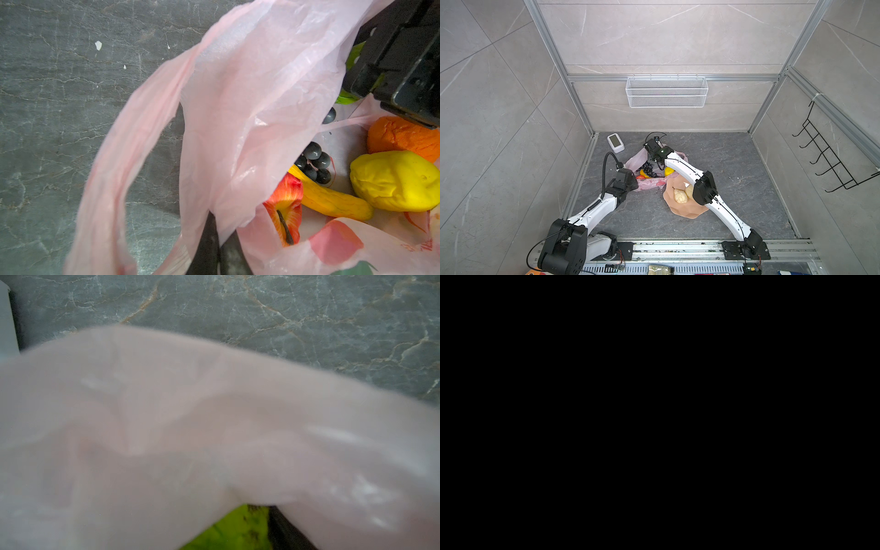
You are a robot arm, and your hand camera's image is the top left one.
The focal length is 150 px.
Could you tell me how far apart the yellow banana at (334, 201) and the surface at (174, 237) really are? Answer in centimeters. 17.1
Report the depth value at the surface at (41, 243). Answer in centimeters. 12.1
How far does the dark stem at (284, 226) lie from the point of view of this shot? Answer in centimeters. 14.1
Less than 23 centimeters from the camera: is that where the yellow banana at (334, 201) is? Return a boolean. True
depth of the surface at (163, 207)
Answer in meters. 0.148
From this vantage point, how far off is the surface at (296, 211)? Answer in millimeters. 154
